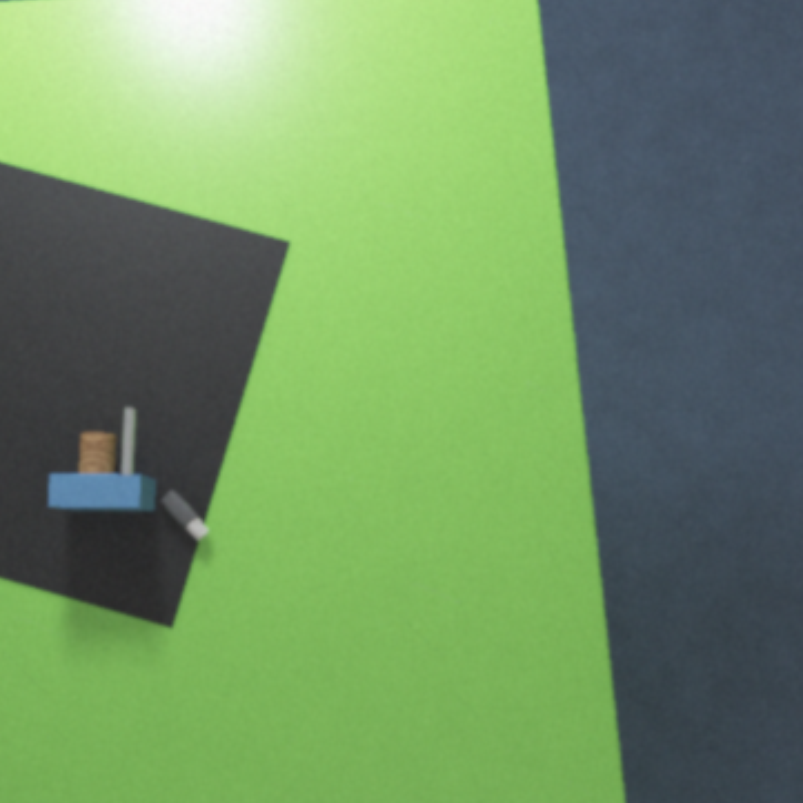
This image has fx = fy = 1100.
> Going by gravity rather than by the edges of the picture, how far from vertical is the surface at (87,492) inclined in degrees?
90
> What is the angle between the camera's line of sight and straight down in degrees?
8
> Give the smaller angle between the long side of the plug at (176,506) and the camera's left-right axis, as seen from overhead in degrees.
46
